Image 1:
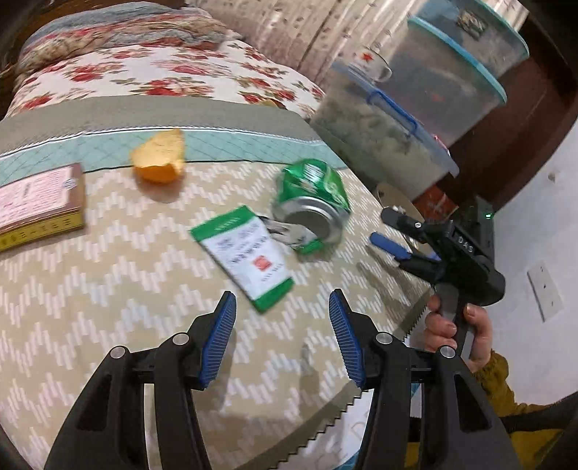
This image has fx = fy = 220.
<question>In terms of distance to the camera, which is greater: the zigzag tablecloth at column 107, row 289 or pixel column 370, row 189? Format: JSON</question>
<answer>{"estimate": "pixel column 370, row 189"}</answer>
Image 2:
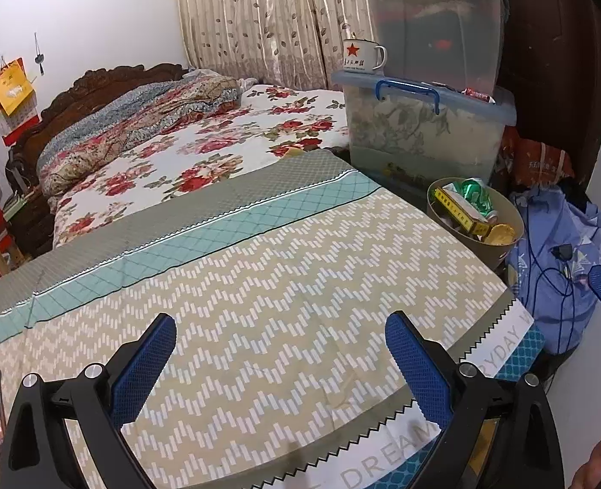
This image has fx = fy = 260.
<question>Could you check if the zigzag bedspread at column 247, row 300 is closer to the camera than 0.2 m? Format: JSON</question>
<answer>{"estimate": false}</answer>
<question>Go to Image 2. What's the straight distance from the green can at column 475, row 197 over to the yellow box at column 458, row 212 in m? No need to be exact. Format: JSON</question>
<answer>{"estimate_m": 0.11}</answer>
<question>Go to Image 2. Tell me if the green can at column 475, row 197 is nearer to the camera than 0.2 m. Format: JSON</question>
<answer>{"estimate": false}</answer>
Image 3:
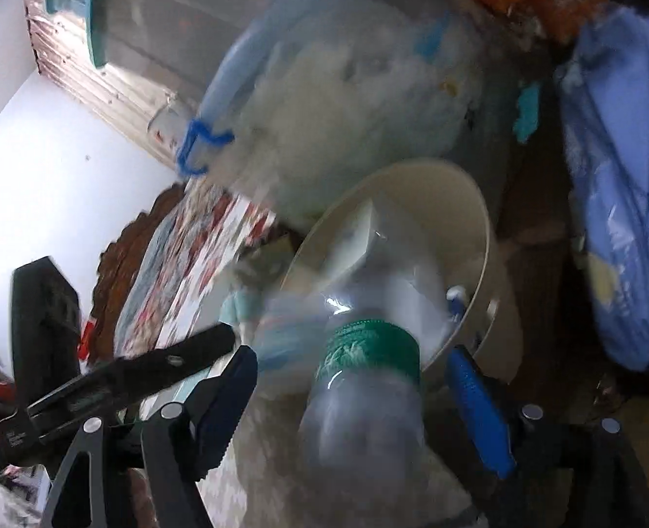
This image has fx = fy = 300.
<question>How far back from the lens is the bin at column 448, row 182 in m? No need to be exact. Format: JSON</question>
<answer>{"estimate_m": 0.22}</answer>
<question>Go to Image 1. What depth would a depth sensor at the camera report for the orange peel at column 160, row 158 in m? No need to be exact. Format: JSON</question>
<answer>{"estimate_m": 0.19}</answer>
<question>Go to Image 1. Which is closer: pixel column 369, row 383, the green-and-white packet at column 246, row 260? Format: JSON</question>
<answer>{"estimate": "pixel column 369, row 383"}</answer>
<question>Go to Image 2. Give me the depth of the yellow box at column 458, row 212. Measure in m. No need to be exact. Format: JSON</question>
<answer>{"estimate_m": 0.38}</answer>
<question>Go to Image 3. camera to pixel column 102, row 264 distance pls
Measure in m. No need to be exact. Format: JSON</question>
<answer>{"estimate_m": 1.93}</answer>
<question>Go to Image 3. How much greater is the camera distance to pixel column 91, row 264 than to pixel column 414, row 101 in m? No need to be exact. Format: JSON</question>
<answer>{"estimate_m": 1.66}</answer>
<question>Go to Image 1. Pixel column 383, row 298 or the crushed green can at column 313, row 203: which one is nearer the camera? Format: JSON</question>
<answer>{"estimate": "crushed green can at column 313, row 203"}</answer>
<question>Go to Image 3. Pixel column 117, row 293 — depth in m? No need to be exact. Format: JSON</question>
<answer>{"estimate_m": 1.98}</answer>
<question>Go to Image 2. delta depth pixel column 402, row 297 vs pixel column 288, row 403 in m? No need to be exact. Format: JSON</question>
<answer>{"estimate_m": 0.08}</answer>
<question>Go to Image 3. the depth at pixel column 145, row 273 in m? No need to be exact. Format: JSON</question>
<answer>{"estimate_m": 1.92}</answer>
